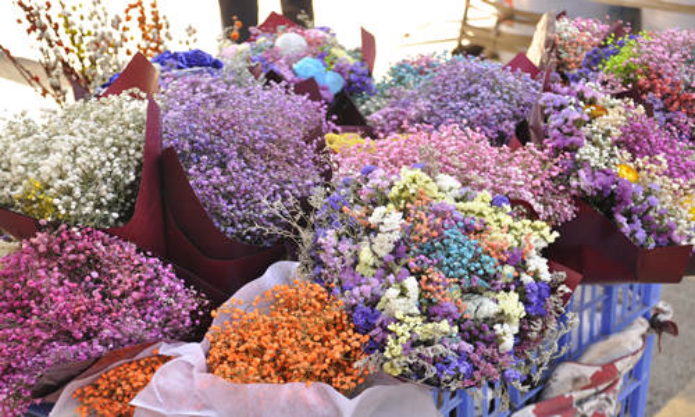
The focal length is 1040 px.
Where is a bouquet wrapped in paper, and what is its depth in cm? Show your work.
Position in the image: (439, 277)
Edges: (314, 202), (551, 344)
Apparent size = sqrt((551 - 314)**2 + (344 - 202)**2) = 276 px
Real size ~ 33.8 cm
Depth = focal length * real size / apparent size = 1040 * 33.8 / 276 = 127.4 cm
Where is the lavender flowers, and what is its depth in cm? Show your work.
Position in the image: (243, 149)
Edges: (185, 77), (288, 209)
Apparent size = sqrt((288 - 185)**2 + (209 - 77)**2) = 167 px
Real size ~ 23.1 cm
Depth = focal length * real size / apparent size = 1040 * 23.1 / 167 = 143.9 cm
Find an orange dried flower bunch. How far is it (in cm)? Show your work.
Position in the image: (288, 339)
Edges: (209, 339), (366, 341)
Apparent size = sqrt((366 - 209)**2 + (341 - 339)**2) = 157 px
Real size ~ 18.5 cm
Depth = focal length * real size / apparent size = 1040 * 18.5 / 157 = 122.5 cm
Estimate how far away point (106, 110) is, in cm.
140.8
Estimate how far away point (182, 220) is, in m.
1.344
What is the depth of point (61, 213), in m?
1.291
